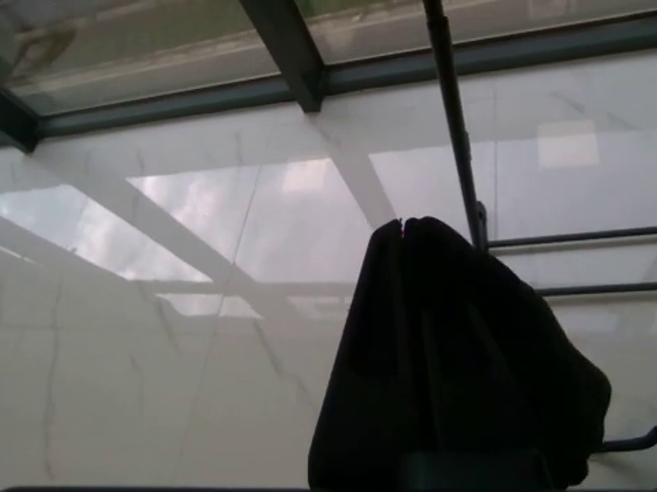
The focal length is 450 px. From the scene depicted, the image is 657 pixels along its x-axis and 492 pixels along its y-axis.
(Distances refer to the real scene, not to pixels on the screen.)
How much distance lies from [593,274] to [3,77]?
2347 mm

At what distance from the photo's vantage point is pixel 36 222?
1.91 meters

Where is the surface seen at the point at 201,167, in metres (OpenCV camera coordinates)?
(-0.464, -0.292, 1.701)

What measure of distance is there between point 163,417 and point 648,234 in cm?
135.8

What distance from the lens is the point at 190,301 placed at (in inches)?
56.23

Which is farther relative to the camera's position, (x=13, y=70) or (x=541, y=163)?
(x=13, y=70)

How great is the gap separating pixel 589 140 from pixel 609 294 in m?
0.47

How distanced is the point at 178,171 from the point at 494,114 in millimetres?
1155

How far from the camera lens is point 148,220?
166.7 centimetres

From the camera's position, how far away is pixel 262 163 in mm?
1603

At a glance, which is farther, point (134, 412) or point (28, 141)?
point (28, 141)

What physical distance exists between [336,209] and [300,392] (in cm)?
55.5

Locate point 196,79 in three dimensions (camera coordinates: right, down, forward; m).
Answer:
(-0.511, -0.651, 1.789)

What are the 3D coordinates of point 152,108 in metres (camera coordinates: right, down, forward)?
(-0.715, -0.564, 1.888)

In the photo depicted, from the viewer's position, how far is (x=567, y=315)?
1021 millimetres

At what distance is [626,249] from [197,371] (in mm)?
1184

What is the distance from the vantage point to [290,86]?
5.068 feet

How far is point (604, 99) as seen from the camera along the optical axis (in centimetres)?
124.1

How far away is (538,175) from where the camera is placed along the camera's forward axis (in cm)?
121.2

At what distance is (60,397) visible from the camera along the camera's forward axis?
1.43 metres

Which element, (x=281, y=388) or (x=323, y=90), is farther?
(x=323, y=90)
